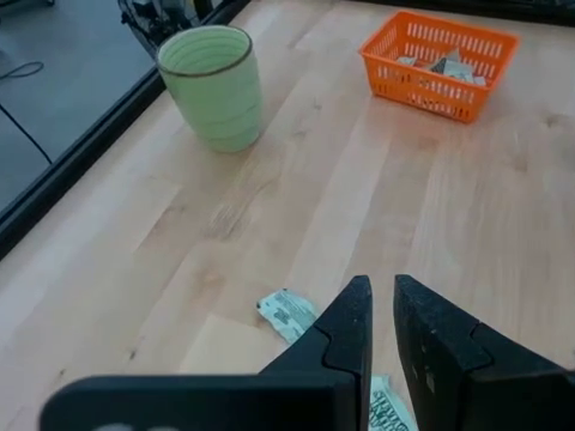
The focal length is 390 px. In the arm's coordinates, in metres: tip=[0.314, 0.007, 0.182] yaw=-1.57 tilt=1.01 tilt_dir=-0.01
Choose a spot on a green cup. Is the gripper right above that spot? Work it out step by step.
Green cup: pixel (205, 58)
Spot straight below the gripper: (357, 421)
Error right in the image ≈ -0.145 m
Error up in the image ≈ 0.306 m
Image right, in the arm's axes = (cos(yaw), sin(yaw)) = (cos(-1.57), sin(-1.57)) = (0.001, -1.000)
Image up, in the arm's axes = (-sin(yaw), cos(yaw)) = (1.000, 0.001)
Move = error right * image right + error up * image up = -0.145 * (0.001, -1.000) + 0.306 * (1.000, 0.001) = (0.306, 0.145) m
New position = tip + move = (0.314, 0.007) + (0.306, 0.145) = (0.620, 0.152) m
Length of the move = sqrt(0.306^2 + 0.145^2) = 0.339 m
Lined up (within 0.02 m)? 0.339 >= 0.02, so no
